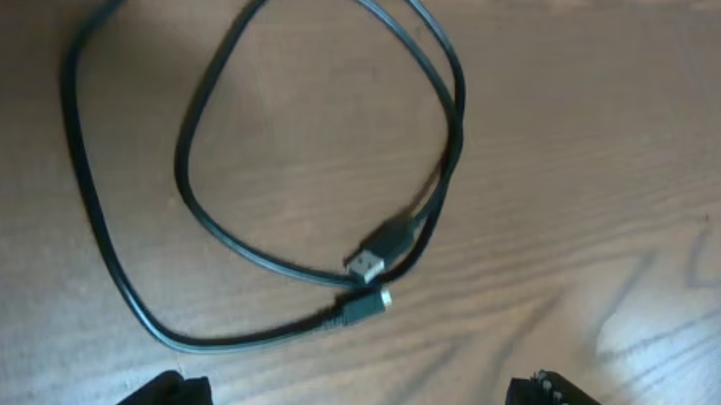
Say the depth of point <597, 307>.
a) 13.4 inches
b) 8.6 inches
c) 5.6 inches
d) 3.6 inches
a) 13.4 inches

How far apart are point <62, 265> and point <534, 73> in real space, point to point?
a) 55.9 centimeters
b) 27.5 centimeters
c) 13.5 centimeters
b) 27.5 centimeters

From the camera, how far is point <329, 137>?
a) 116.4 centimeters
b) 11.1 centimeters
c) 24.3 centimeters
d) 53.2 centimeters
c) 24.3 centimeters

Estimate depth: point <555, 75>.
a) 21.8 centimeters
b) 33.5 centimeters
b) 33.5 centimeters

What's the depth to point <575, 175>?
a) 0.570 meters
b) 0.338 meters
b) 0.338 meters

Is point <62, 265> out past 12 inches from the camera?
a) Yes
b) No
b) No

